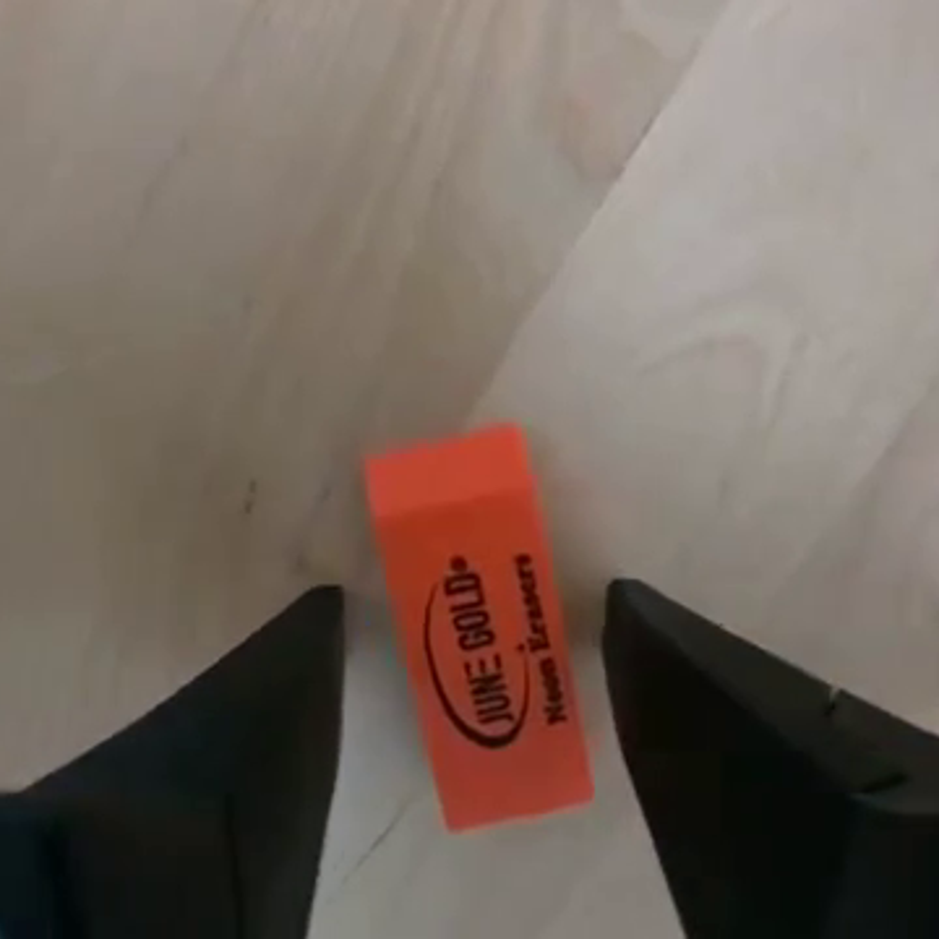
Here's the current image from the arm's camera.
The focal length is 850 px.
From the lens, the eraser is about 9.6 centimeters away.
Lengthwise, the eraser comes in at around 4.7 centimeters.
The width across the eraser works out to 1.8 centimeters.
